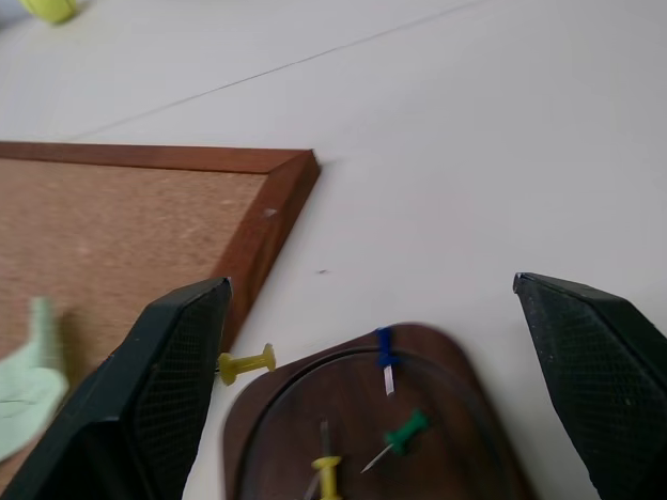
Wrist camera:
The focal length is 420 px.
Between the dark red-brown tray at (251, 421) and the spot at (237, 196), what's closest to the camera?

the dark red-brown tray at (251, 421)

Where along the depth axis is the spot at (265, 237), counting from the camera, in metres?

Around 0.191 metres.

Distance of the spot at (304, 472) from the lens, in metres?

It's roughly 0.131 metres from the lens.

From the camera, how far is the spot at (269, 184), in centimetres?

The camera is 21.1 centimetres from the spot at (269, 184).

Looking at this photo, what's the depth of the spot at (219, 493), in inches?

5.6 inches or so.

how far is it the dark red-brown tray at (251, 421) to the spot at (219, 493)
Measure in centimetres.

It comes to 2.6 centimetres.

